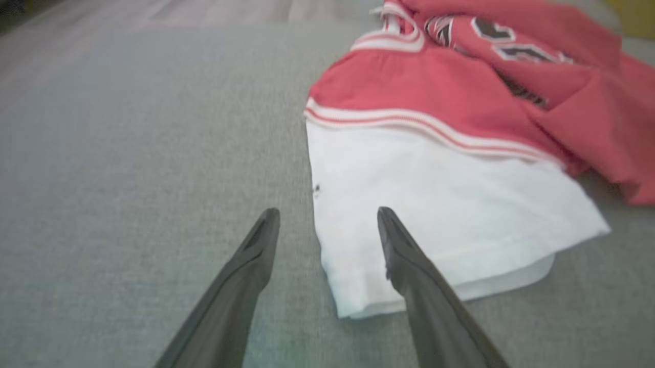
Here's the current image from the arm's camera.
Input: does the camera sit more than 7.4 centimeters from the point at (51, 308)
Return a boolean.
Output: True
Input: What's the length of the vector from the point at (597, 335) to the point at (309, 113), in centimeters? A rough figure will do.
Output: Estimated: 19 centimeters.
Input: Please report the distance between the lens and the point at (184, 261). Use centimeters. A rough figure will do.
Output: Depth: 11 centimeters.
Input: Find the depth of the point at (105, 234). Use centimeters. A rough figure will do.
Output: 12 centimeters, roughly.
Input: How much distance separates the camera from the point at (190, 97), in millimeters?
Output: Its depth is about 179 millimeters.
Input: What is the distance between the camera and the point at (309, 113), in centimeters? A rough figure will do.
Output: Looks like 17 centimeters.
